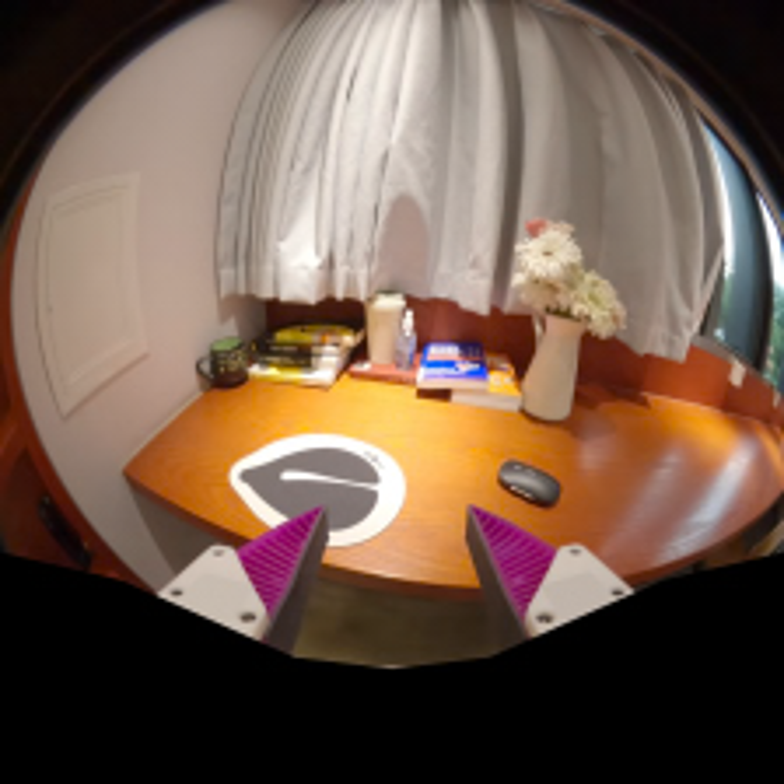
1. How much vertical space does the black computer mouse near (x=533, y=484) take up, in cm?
around 2.7 centimetres
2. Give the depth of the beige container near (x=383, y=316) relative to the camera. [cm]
around 65.4 centimetres
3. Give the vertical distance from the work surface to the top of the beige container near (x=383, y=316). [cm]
around 18.2 centimetres
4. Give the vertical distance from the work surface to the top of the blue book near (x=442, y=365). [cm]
around 6.1 centimetres
